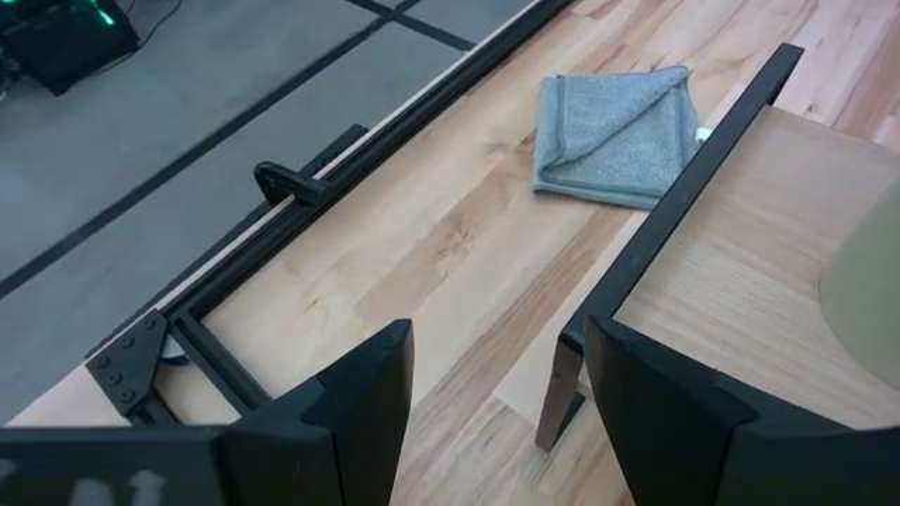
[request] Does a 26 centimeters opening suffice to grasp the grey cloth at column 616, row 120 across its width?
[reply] Yes
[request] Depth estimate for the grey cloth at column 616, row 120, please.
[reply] 44 centimeters
